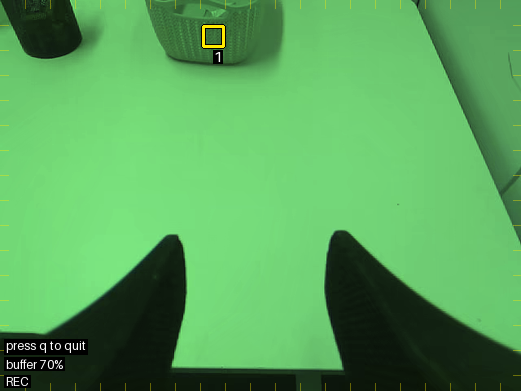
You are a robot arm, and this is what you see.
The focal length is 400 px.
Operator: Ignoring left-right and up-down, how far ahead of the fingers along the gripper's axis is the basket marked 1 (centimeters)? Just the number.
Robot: 42.1
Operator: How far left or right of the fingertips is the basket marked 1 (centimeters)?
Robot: left: 4.7
